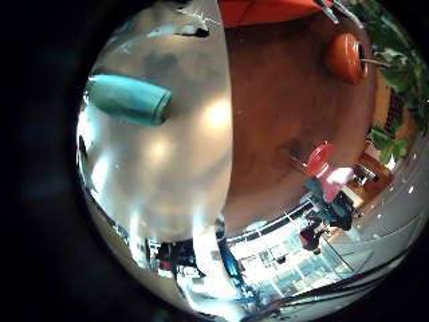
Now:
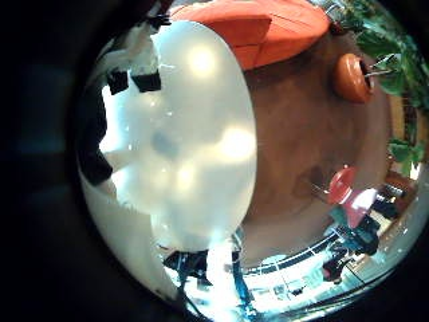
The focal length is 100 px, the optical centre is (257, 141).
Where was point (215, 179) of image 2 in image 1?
[175, 169]
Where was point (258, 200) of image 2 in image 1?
[237, 171]
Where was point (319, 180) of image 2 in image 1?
[297, 151]
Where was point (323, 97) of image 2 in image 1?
[312, 69]
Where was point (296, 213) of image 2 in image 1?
[275, 183]
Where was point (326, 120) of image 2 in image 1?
[311, 93]
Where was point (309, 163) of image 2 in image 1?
[289, 134]
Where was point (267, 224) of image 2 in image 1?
[247, 193]
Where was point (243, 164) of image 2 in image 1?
[212, 145]
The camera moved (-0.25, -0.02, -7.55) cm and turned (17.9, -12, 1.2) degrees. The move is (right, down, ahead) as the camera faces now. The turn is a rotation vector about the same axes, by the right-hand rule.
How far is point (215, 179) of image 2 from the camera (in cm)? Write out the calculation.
In image 1: (175, 169)
Lens distortion: too large to triangulate
Depth by eye ≈ 19.3 cm
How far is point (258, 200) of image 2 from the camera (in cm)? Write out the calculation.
In image 1: (237, 171)
Lens distortion: too large to triangulate
Depth by eye ≈ 108.5 cm
